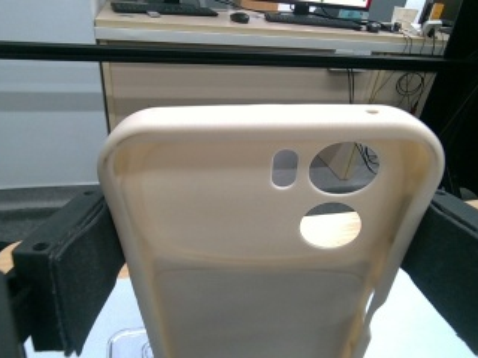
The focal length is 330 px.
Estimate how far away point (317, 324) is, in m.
0.105
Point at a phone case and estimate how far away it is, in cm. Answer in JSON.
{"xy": [250, 293], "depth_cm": 9.5}
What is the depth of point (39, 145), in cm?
128.6
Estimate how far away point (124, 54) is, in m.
0.902
